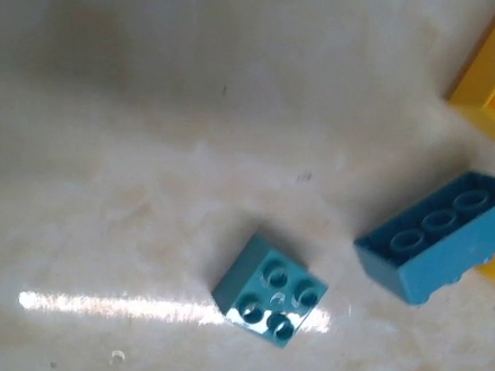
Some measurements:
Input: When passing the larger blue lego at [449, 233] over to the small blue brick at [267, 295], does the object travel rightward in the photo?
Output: no
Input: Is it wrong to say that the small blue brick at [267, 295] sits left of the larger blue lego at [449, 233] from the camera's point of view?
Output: no
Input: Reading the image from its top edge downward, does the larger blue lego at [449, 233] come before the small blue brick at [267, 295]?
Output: yes
